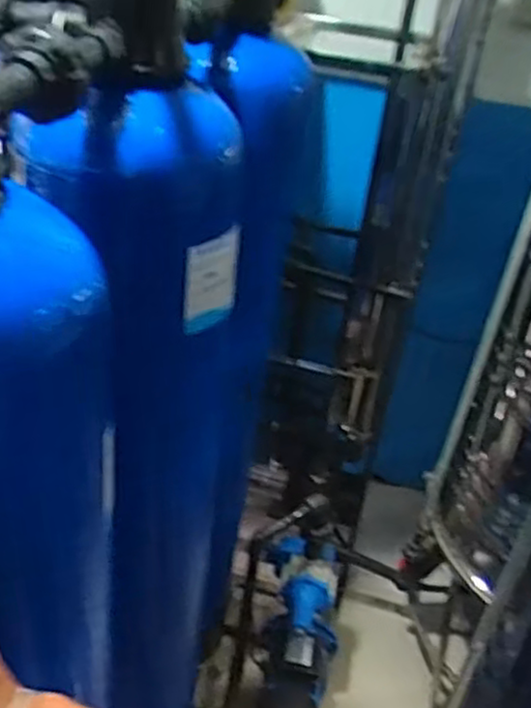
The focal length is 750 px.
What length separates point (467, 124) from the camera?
1.454m

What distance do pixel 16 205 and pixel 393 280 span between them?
120.2 cm

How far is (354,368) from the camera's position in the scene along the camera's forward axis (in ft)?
5.771

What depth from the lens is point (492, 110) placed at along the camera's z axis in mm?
1393

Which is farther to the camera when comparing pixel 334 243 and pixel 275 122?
pixel 334 243

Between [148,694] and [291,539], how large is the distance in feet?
1.693

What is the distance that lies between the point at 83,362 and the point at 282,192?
2.300ft

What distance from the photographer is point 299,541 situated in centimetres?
160.5

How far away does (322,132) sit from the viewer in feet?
6.198

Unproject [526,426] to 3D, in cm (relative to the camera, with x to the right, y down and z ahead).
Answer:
(50.5, 14.0, 146.5)

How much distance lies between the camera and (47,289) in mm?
465

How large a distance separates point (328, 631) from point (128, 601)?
68.5 centimetres

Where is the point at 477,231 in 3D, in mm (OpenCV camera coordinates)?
(414, -239, 1492)

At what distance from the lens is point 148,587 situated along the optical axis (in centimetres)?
108.0

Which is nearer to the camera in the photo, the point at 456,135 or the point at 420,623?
the point at 456,135

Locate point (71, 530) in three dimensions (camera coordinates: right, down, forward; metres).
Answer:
(-0.153, 0.139, 0.579)

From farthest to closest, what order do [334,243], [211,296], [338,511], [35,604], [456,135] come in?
[338,511] → [334,243] → [456,135] → [211,296] → [35,604]

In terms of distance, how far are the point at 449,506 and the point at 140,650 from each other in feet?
2.619

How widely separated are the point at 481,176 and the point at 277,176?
1.746 ft

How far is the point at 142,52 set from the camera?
0.714m

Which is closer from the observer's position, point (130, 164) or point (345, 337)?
point (130, 164)

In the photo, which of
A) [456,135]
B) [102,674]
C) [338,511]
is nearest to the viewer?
[102,674]

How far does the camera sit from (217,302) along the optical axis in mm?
830
